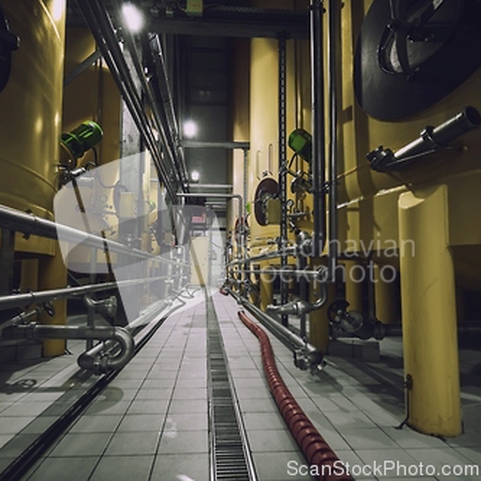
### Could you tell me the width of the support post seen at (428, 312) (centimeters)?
Looks like 28.1 cm.

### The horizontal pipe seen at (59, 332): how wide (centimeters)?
The horizontal pipe seen at (59, 332): about 10.2 cm.

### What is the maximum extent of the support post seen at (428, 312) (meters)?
About 1.388 m, I think.

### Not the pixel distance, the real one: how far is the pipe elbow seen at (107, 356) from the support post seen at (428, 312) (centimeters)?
They're about 225.3 cm apart.

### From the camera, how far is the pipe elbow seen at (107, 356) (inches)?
Its depth is about 113.9 in.

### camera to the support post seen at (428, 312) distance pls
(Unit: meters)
Roughly 2.145 m.

